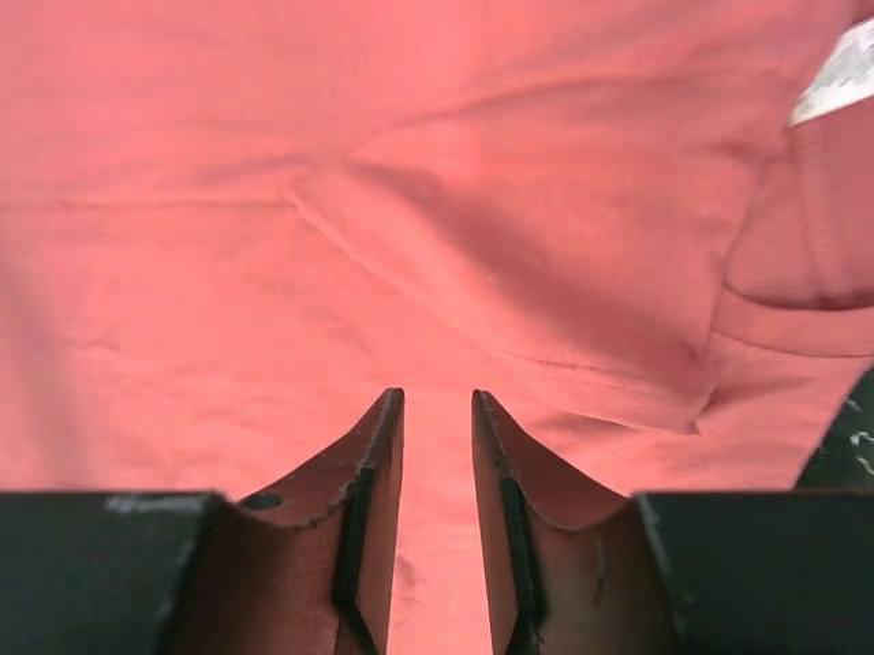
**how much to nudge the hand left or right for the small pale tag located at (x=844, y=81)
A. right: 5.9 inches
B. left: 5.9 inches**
A

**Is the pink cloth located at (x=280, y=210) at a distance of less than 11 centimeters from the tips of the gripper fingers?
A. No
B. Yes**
A

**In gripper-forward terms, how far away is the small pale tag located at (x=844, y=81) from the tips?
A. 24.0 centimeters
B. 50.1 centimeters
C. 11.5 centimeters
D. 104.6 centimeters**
C

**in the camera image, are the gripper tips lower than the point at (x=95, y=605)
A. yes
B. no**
B

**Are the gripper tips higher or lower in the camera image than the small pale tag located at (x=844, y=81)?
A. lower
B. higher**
A

